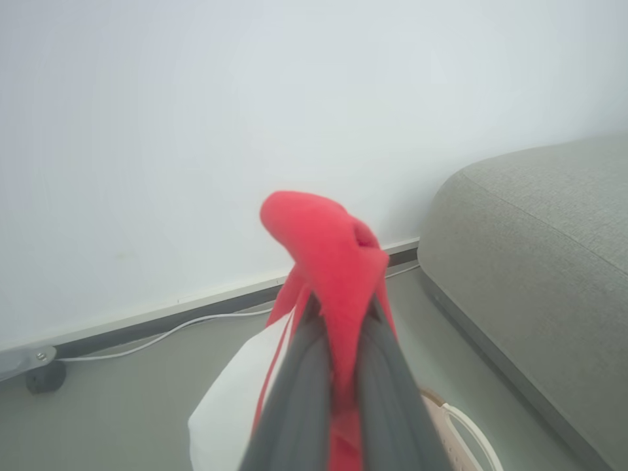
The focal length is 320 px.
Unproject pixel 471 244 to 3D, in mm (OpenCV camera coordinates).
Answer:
(273, 16, 527)

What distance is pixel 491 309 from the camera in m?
0.503

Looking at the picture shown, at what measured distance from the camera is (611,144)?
0.548 metres

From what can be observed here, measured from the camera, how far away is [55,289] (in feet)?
2.006

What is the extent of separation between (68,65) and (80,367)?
566 mm

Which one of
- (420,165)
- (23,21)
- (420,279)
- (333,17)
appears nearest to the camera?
(23,21)

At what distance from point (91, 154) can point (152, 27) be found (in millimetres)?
205

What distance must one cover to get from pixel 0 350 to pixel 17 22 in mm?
586

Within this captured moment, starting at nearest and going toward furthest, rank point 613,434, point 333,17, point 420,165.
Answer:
1. point 613,434
2. point 333,17
3. point 420,165

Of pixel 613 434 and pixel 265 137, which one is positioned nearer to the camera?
pixel 613 434

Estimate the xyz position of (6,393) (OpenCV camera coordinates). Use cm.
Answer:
(-59.8, 30.6, 63.1)

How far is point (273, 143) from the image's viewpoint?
58.9 cm

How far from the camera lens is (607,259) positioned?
13.54 inches

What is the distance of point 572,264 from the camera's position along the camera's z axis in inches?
14.66

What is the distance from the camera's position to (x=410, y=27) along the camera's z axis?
544mm

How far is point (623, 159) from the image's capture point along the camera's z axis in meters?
0.492

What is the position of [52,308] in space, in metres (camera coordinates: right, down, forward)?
(-0.490, 0.138, 0.629)

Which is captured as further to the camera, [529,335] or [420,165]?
[420,165]

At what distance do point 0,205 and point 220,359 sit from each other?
44.0 centimetres

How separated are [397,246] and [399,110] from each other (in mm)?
355

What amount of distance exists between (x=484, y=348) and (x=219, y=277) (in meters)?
0.562

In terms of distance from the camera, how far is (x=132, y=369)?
2.167 ft

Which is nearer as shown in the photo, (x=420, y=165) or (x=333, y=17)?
(x=333, y=17)
